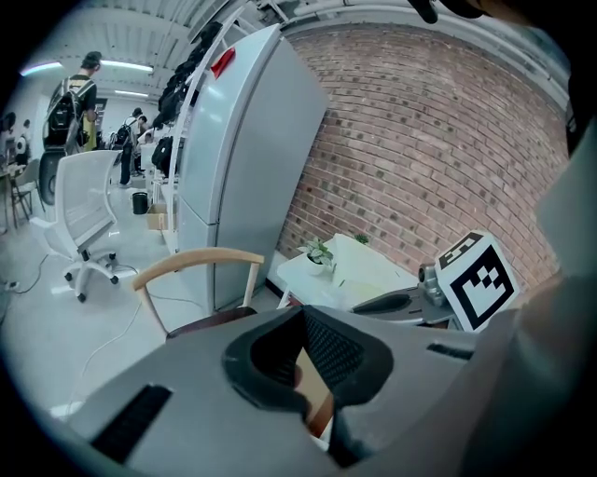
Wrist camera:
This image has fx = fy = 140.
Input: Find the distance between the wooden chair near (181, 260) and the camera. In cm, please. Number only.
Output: 30.8
